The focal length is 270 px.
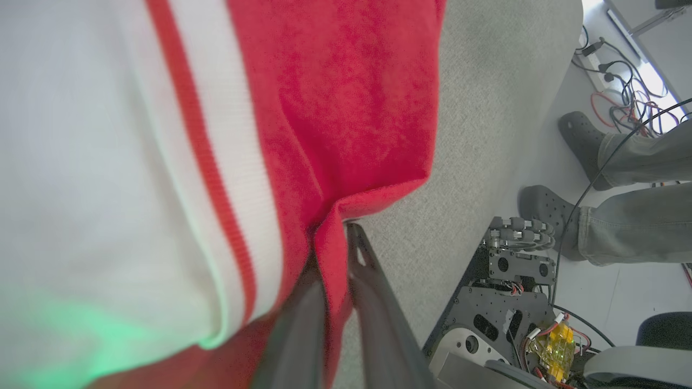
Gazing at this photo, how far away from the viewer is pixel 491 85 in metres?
0.197

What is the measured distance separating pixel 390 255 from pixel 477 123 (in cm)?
11.5

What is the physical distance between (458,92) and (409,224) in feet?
0.331

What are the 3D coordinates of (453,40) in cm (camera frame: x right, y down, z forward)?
(7.9, -10.6, 18.8)

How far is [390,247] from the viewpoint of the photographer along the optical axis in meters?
0.148

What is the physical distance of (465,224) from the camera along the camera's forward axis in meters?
0.172

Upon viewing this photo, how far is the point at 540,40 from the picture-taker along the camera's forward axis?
238 mm

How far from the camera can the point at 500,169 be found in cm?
19.2

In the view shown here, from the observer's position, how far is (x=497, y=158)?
0.626 ft

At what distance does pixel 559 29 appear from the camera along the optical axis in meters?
0.260

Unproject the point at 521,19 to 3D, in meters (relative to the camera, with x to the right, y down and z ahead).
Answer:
(0.159, -0.151, 0.229)

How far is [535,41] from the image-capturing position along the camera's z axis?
0.766ft

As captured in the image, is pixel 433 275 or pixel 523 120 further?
pixel 523 120

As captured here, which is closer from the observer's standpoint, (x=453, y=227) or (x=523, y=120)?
(x=453, y=227)

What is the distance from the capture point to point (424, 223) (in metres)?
0.159

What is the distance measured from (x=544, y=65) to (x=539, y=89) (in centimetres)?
3.0

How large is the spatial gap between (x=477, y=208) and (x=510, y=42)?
0.147m

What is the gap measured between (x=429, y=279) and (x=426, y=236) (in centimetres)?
2.5

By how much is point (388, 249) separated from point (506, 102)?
153mm

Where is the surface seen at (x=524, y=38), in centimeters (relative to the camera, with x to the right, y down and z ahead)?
(15.8, -13.2, 22.6)
